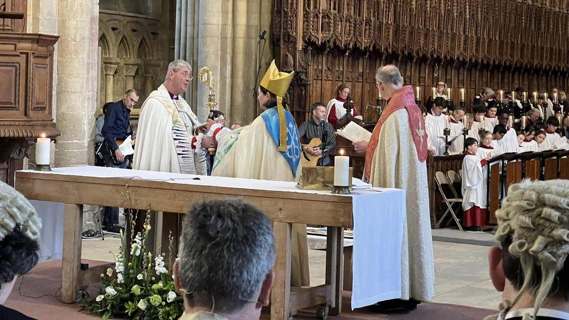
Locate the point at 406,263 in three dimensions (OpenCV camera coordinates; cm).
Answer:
(86, 73, 640)

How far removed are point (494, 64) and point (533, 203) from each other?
59.6ft

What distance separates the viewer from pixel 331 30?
48.1 ft

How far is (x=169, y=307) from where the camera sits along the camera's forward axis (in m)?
6.01

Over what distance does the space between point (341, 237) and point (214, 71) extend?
7715 mm

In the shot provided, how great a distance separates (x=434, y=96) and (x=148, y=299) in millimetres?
12052

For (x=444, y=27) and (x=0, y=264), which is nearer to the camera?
(x=0, y=264)

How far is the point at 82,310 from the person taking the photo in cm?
634

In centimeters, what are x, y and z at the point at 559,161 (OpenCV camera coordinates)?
(417, 2, 1378)

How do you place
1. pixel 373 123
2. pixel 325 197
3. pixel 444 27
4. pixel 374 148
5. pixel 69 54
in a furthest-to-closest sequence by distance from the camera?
pixel 444 27, pixel 373 123, pixel 69 54, pixel 374 148, pixel 325 197

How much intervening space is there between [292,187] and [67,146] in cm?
474

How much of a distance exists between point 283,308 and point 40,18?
5088mm

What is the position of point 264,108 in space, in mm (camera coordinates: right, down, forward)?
(-150, -398, 6969)

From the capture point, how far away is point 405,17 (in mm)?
16312

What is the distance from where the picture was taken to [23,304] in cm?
650

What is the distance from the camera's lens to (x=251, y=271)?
214 centimetres

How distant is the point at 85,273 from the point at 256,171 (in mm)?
1477

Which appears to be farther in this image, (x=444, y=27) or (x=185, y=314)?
(x=444, y=27)

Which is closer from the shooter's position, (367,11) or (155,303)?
(155,303)

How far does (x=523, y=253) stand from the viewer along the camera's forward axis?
84.3 inches

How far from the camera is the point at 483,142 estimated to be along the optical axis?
508 inches

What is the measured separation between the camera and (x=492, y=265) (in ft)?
7.52

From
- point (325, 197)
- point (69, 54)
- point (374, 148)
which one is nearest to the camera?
point (325, 197)
